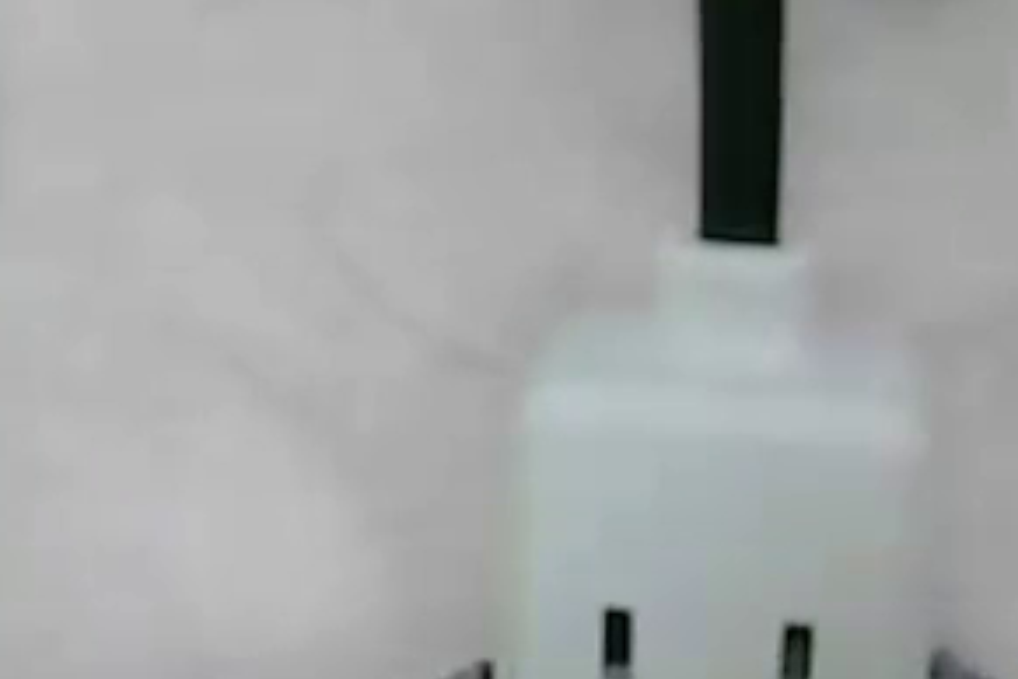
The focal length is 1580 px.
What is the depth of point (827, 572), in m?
0.10
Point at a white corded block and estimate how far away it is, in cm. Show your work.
Location: (715, 628)
Endpoints: (520, 607), (925, 636)
Size in pixels = sqrt((925 - 520)**2 + (636 - 607)**2) = 406 px
Real size ~ 2.7 cm
Distance = focal length * real size / size in pixels = 1580 * 2.7 / 406 = 10.5 cm
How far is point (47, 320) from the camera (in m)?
0.11
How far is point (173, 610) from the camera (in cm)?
11.8
